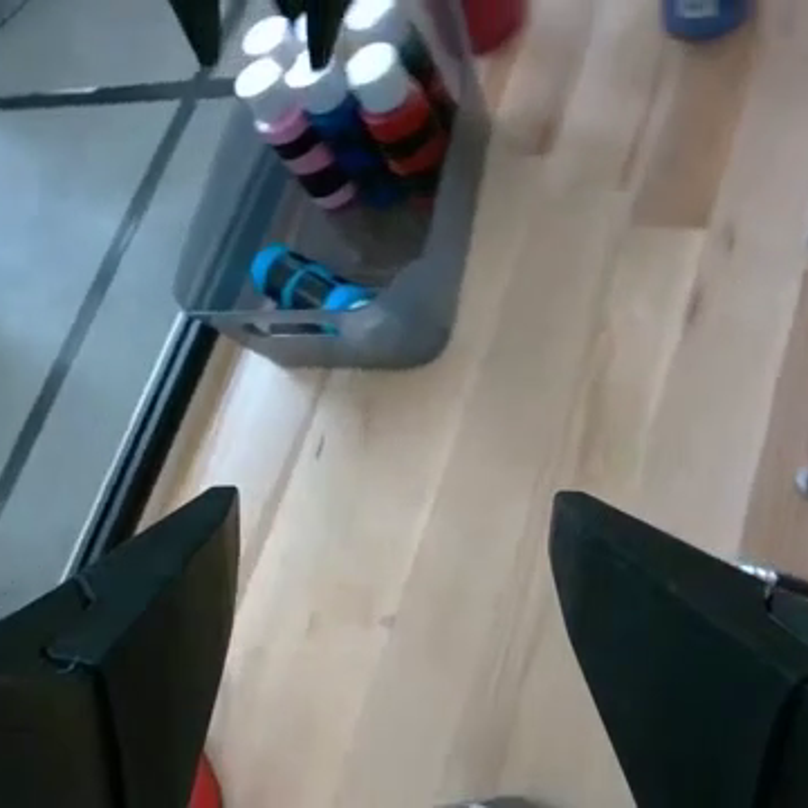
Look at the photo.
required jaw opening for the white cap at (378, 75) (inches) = 1
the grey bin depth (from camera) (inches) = 15
